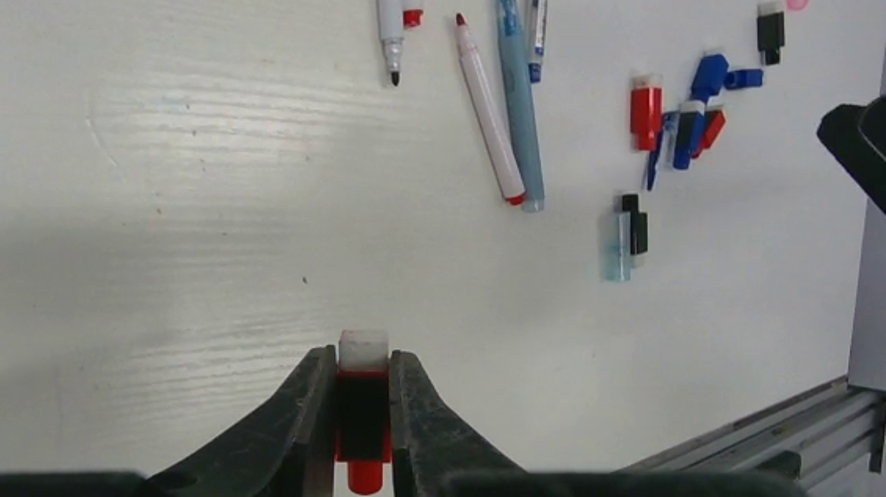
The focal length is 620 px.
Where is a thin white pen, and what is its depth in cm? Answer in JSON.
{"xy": [486, 108], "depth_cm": 27.1}
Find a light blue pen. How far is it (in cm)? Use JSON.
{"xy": [511, 33], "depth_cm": 27.0}
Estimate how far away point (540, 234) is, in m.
0.307
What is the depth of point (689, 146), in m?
0.357
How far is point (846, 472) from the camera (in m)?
0.625
